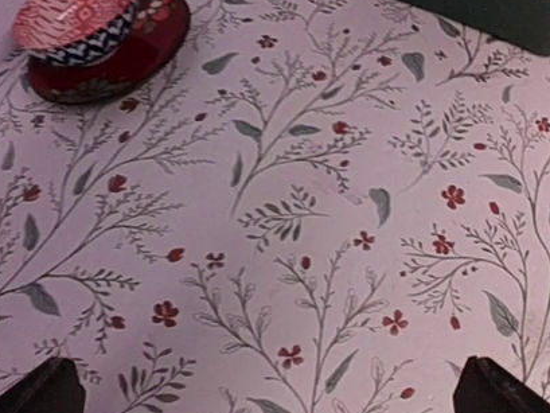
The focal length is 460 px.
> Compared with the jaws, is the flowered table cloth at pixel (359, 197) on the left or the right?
right
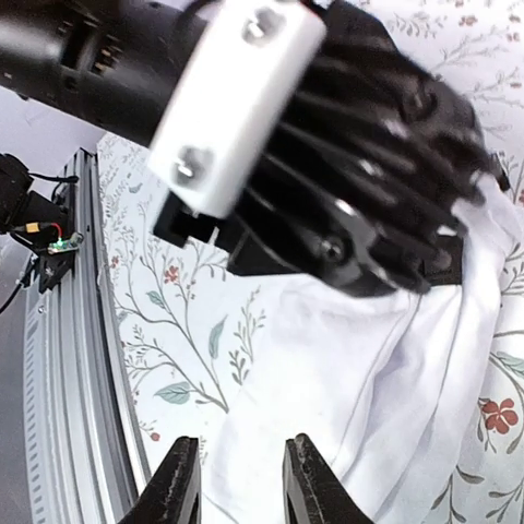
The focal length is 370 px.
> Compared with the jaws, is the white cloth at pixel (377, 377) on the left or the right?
right
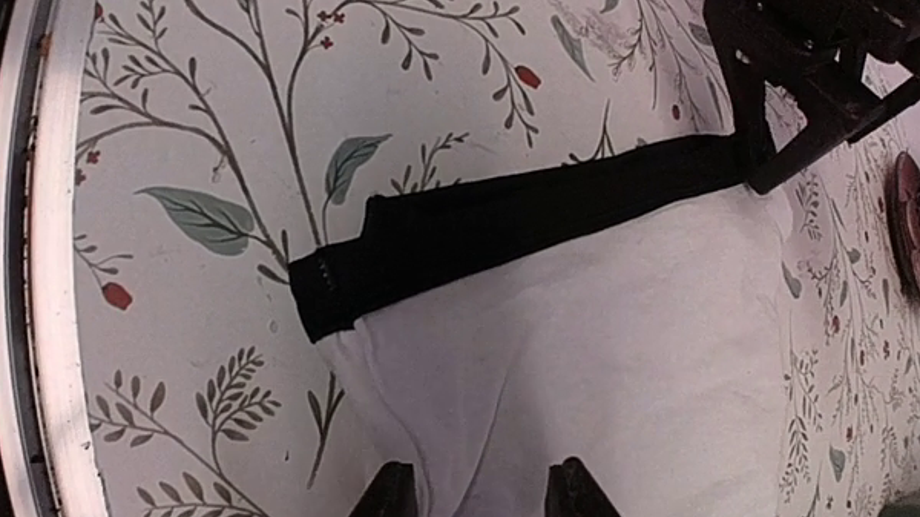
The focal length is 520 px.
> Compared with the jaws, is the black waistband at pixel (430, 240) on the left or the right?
left
